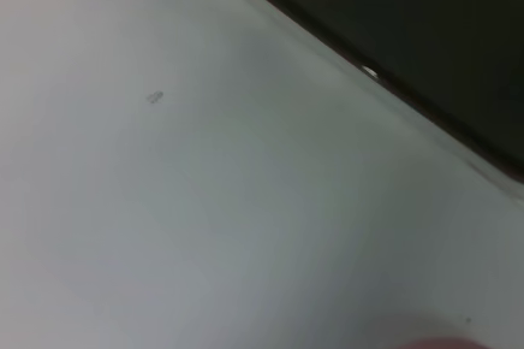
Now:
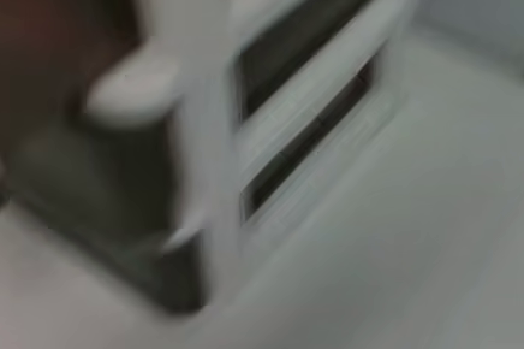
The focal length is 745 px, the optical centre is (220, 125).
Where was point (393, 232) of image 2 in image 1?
out of view
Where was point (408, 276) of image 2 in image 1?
out of view
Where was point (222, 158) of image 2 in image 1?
out of view
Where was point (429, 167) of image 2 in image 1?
out of view
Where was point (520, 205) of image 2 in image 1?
out of view
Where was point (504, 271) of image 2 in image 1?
out of view
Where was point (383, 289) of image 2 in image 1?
out of view
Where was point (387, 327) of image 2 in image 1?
out of view
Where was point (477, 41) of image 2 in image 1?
out of view
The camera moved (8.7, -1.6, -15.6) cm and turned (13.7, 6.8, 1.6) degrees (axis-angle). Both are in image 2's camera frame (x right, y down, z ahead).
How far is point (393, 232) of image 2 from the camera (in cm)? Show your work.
Match in image 1: out of view, so can't triangulate
Depth by eye ≈ 42.3 cm
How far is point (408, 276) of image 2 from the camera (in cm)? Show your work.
Match in image 1: out of view, so can't triangulate
Depth by eye ≈ 40.8 cm
